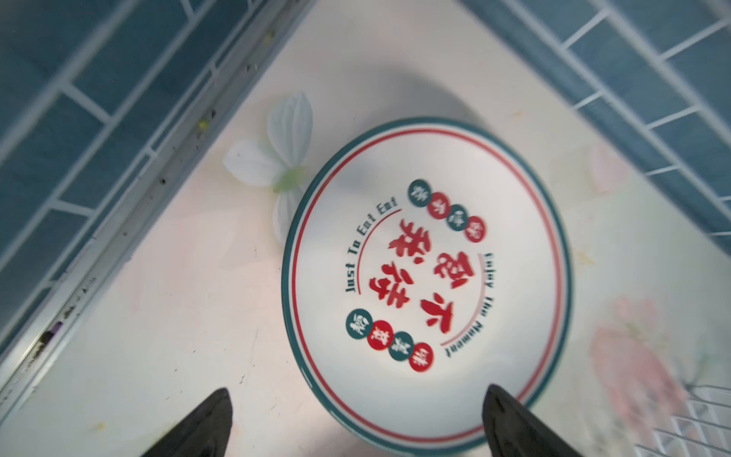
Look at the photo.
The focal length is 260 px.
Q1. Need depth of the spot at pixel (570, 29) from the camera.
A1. Its depth is about 24.0 cm.

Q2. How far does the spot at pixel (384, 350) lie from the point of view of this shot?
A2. Depth: 17.8 cm.

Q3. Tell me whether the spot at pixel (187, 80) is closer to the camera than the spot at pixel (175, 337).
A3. No.

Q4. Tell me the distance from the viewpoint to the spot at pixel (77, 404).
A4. Depth: 17.1 cm.

